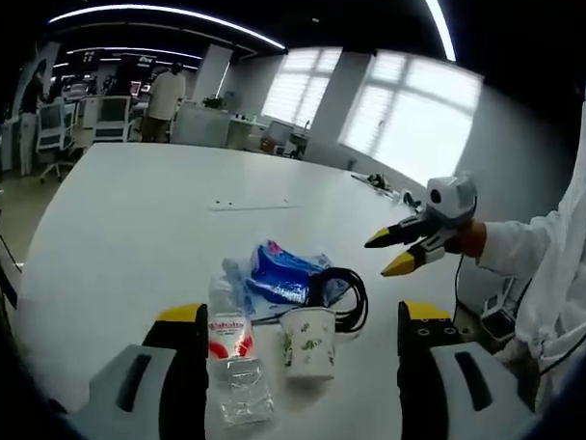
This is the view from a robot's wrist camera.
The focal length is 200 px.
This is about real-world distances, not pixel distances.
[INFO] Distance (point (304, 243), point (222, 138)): 1.391 m.
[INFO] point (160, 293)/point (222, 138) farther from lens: Point (222, 138).
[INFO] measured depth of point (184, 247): 0.322 m.
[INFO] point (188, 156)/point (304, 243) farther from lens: Point (188, 156).
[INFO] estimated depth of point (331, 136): 2.972 m.
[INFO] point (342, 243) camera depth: 0.532 m.
